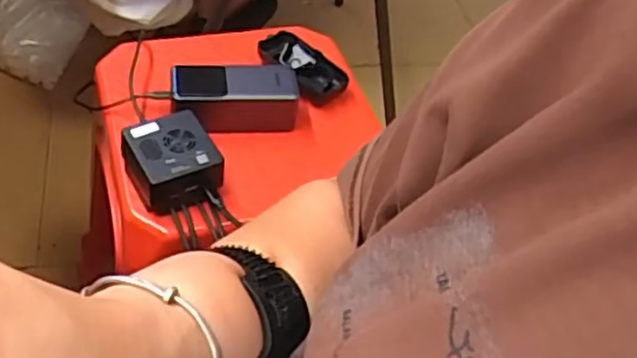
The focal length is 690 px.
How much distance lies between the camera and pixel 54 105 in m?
1.348

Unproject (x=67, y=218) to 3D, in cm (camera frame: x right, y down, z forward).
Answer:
(-44.3, 7.0, 118.7)

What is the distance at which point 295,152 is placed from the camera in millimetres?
718

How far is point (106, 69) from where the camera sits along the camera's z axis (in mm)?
746

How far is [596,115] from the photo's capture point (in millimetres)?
204

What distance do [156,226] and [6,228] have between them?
0.645m

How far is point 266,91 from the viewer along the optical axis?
2.260 ft

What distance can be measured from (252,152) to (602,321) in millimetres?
536

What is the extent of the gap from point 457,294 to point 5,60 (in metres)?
1.354

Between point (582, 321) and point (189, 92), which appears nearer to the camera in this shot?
point (582, 321)

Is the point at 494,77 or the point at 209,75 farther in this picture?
the point at 209,75

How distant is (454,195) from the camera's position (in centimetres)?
23.1

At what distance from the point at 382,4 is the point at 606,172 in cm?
107.9

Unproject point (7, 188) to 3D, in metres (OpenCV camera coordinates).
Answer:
(-0.556, 0.017, 1.189)

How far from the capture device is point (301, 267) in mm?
314

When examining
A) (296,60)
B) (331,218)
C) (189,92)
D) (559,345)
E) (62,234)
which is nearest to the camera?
(559,345)

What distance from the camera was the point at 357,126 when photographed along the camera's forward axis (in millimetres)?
751

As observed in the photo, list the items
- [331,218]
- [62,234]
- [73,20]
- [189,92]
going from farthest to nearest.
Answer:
[73,20] > [62,234] > [189,92] > [331,218]

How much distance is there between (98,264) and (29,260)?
9.73 inches

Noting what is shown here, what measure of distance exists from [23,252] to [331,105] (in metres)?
0.659

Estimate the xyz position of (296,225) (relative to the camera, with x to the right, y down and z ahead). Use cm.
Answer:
(-1.1, 2.3, 34.6)

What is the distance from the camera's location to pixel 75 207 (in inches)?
47.39

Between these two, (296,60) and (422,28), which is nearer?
(296,60)
